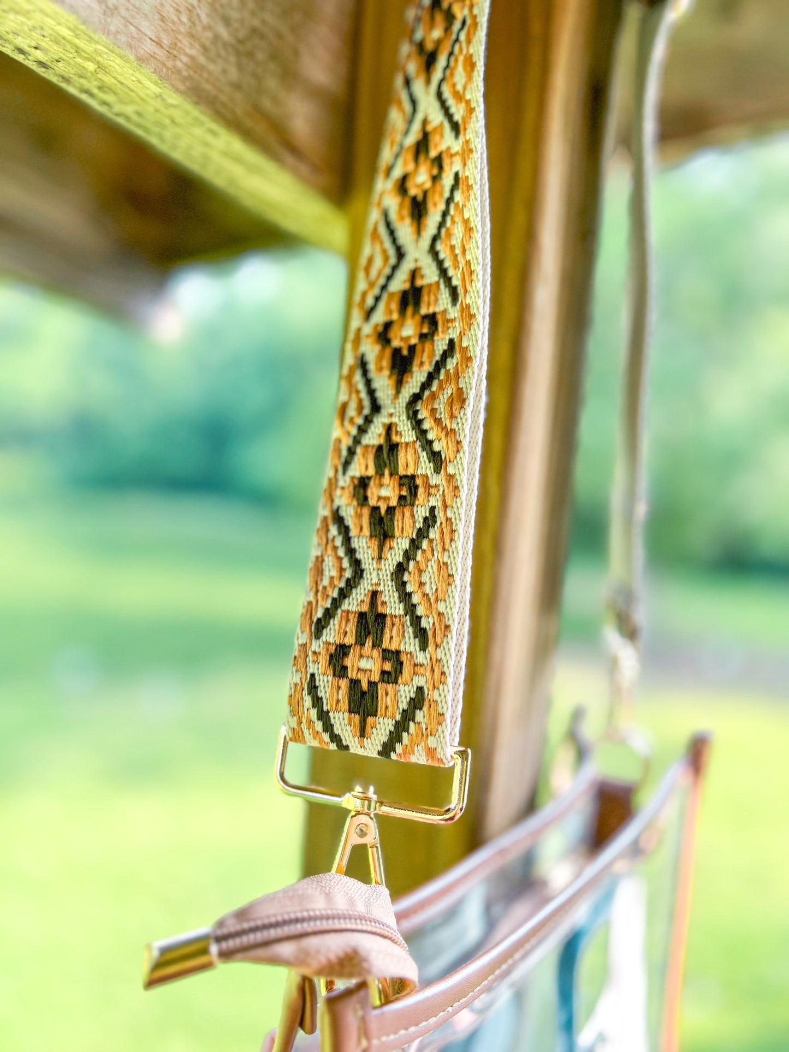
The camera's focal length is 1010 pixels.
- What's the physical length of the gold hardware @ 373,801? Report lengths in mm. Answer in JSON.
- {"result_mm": 64}
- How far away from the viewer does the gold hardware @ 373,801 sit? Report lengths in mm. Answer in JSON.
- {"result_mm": 329}
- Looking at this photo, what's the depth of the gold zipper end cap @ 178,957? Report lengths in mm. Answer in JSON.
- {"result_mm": 245}
